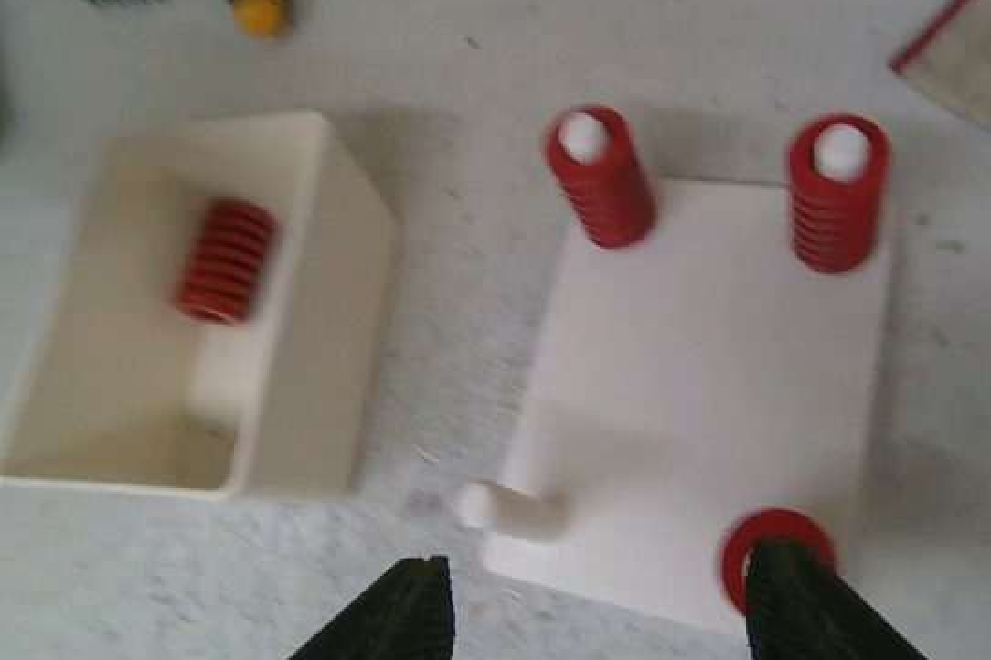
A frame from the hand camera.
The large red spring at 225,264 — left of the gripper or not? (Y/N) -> Y
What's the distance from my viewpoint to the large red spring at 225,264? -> 312 mm
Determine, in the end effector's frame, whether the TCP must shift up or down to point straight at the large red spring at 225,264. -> down
